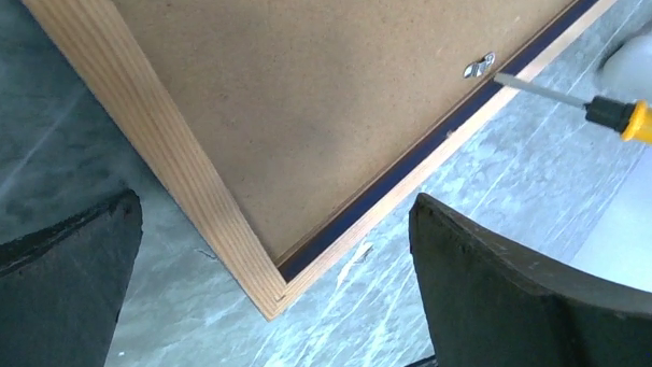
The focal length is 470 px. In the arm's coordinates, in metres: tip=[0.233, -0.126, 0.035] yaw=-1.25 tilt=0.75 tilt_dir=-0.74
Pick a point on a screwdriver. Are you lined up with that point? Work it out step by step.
Screwdriver: at (646, 125)
Spot straight below the gripper: (239, 172)
Gap right in the image ≈ 0.163 m
Gap up in the image ≈ -0.004 m
Image right, in the arm's axes = (cos(yaw), sin(yaw)) = (cos(-1.25), sin(-1.25)) = (0.315, -0.949)
Image up, in the arm's axes = (-sin(yaw), cos(yaw)) = (0.949, 0.315)
Move = gap right · image right + gap up · image up = 0.163 · (0.315, -0.949) + (-0.004) · (0.949, 0.315) = (0.048, -0.156) m
Goal = tip + move = (0.233, -0.126) + (0.048, -0.156) = (0.281, -0.282) m
Distance to move = √(0.048² + (-0.156)²) = 0.163 m
Lined up (within 0.02 m)? 0.163 ≥ 0.02, so no
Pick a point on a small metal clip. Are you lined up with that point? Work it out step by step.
Small metal clip: at (478, 67)
Spot straight below the gripper: (239, 172)
Gap right in the image ≈ 0.135 m
Gap up in the image ≈ 0.008 m
Image right, in the arm's axes = (cos(yaw), sin(yaw)) = (cos(-1.25), sin(-1.25)) = (0.315, -0.949)
Image up, in the arm's axes = (-sin(yaw), cos(yaw)) = (0.949, 0.315)
Move = gap right · image right + gap up · image up = 0.135 · (0.315, -0.949) + 0.008 · (0.949, 0.315) = (0.050, -0.126) m
Goal = tip + move = (0.233, -0.126) + (0.050, -0.126) = (0.283, -0.252) m
Distance to move = √(0.050² + (-0.126)²) = 0.136 m
Lined up (within 0.02 m)? 0.136 ≥ 0.02, so no
